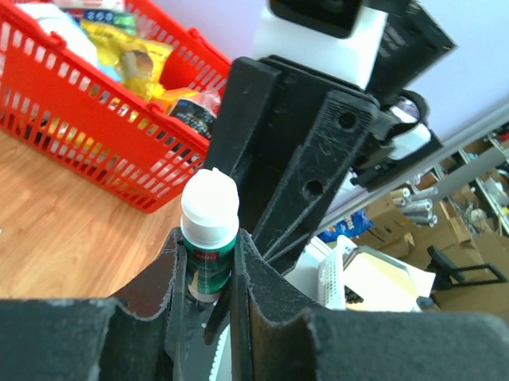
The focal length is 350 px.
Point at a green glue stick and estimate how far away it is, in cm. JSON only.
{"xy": [209, 200], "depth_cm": 9.9}
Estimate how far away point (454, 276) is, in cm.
245.9
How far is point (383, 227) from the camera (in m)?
2.666
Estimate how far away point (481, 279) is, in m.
2.356
